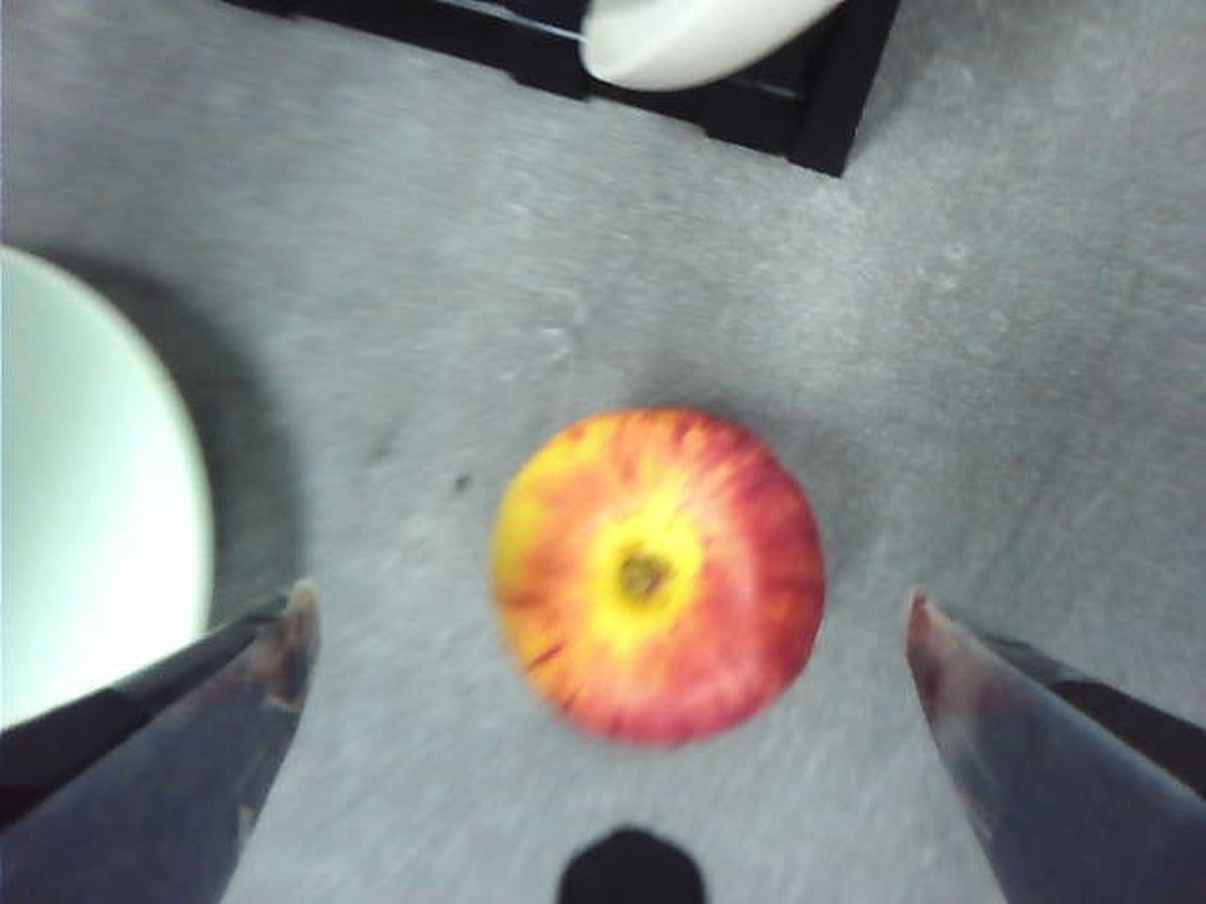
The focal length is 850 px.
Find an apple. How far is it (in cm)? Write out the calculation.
Pixel: (660, 573)
Opposite edges: (657, 409), (657, 742)
Size in pixels = 742 - 409 = 333 px
Physical size ≈ 6.4 cm
Depth = focal length × physical size / size in pixels = 850 × 6.4 / 333 = 16.3 cm
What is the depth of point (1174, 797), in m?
0.081
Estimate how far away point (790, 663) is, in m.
0.159
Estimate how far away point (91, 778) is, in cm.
8.1
